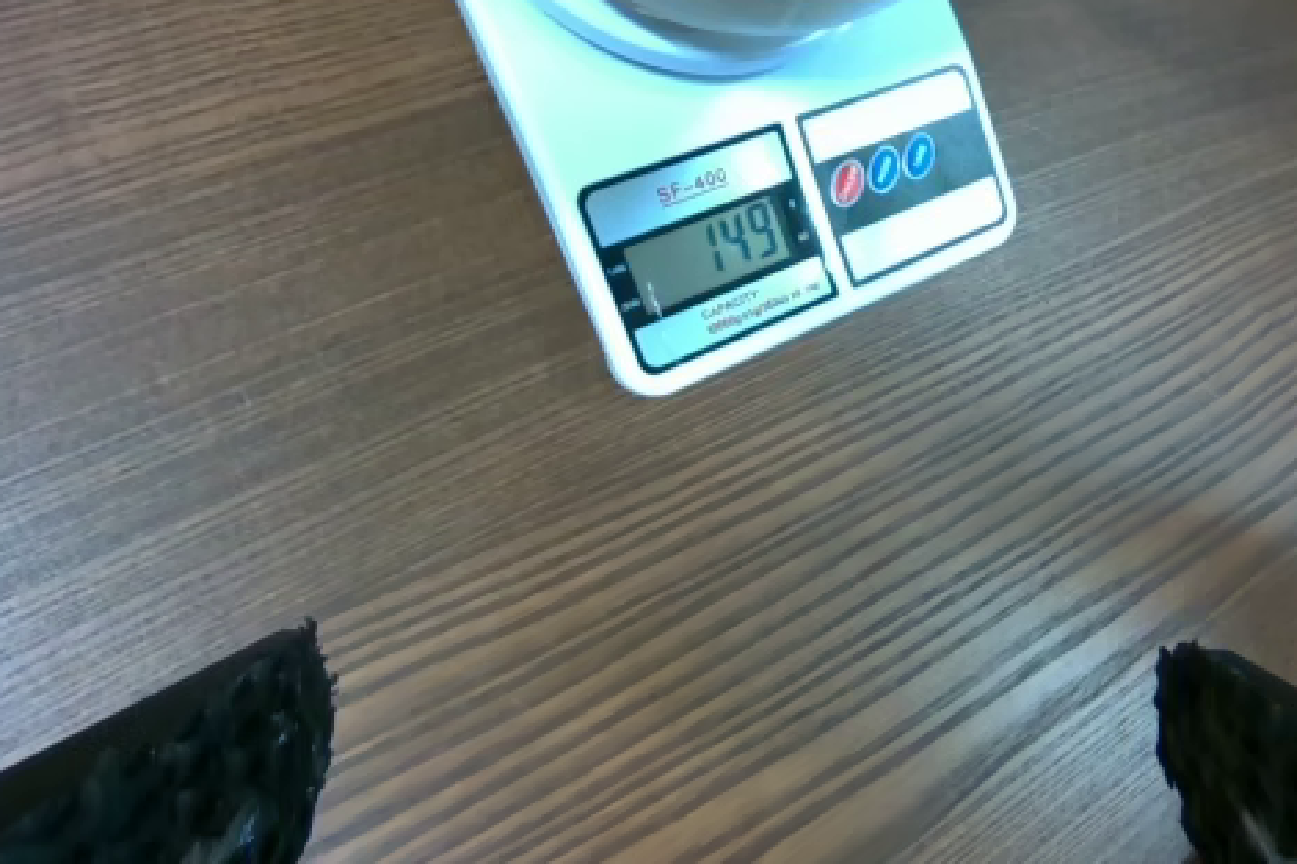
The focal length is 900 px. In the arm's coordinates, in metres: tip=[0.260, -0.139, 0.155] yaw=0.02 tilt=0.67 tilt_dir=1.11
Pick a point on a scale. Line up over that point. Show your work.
Scale: at (774, 178)
Going straight down, the gripper lands at: (551, 559)
Gap right in the picture ≈ 0.058 m
Gap up in the picture ≈ 0.113 m
Picture right, in the arm's axes = (cos(yaw), sin(yaw)) = (cos(0.02), sin(0.02)) = (1.000, 0.020)
Picture up, in the arm's axes = (-sin(yaw), cos(yaw)) = (-0.020, 1.000)
Move = gap right × picture right + gap up × picture up = 0.058 × (1.000, 0.020) + 0.113 × (-0.020, 1.000) = (0.056, 0.114) m
Goal = tip + move = (0.260, -0.139) + (0.056, 0.114) = (0.316, -0.025) m
Length of the move = √(0.056² + 0.114²) = 0.127 m
Lined up already (within 0.02 m)? 0.127 ≥ 0.02, so no
